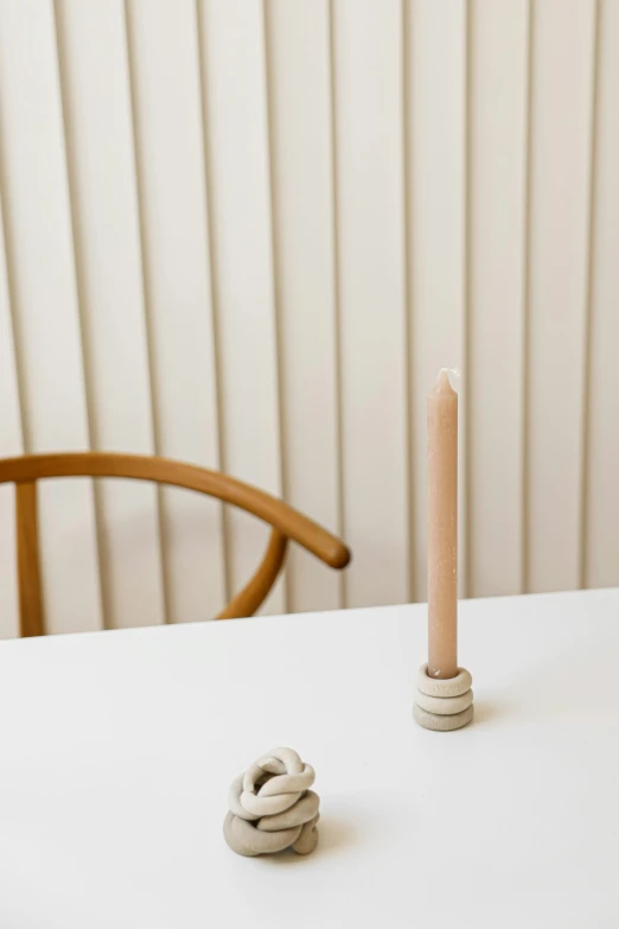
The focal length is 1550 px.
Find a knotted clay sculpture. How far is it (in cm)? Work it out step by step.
Position in the image: (273, 807)
Edge pixels: (253, 854), (295, 752)
Size in pixels = √((295 - 253)² + (854 - 752)²) = 110 px
Physical size ≈ 7.3 cm
Depth = focal length · physical size / size in pixels = 1550 · 7.3 / 110 = 102.9 cm
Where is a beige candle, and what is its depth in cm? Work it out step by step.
Position in the image: (442, 529)
Edge pixels: (442, 370), (442, 676)
Size in pixels = 676 - 370 = 306 px
Physical size ≈ 22.1 cm
Depth = focal length · physical size / size in pixels = 1550 · 22.1 / 306 = 111.9 cm
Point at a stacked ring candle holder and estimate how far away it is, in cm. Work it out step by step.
Position in the image: (444, 700)
Edge pixels: (415, 720), (472, 680)
Size in pixels = √((472 - 415)² + (720 - 680)²) = 70 px
Physical size ≈ 5.2 cm
Depth = focal length · physical size / size in pixels = 1550 · 5.2 / 70 = 115.1 cm
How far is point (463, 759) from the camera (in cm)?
112.4
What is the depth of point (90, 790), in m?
1.104
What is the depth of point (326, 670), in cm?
127.6
